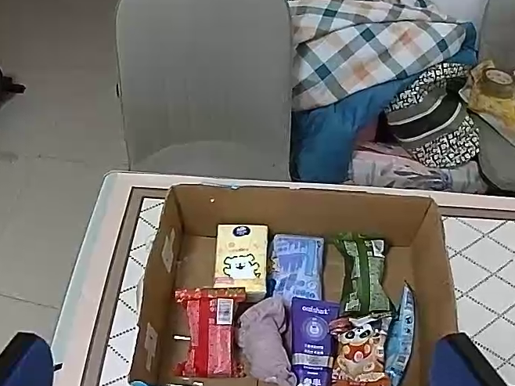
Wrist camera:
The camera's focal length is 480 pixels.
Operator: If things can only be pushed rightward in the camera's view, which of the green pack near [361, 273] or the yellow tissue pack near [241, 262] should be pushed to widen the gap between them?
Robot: the green pack
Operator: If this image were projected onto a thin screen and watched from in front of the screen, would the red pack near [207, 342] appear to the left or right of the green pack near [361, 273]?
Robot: left
